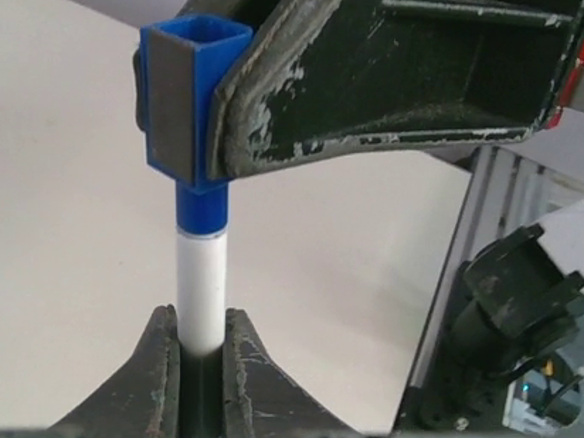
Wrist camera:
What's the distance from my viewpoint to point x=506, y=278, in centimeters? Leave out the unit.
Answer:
49.2
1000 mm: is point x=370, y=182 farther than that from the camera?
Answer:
no
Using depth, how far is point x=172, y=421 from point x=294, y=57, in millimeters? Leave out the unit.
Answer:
52
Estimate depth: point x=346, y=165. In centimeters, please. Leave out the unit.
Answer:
72.8
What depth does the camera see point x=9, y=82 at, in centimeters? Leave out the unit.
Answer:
68.2
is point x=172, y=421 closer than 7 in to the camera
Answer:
yes
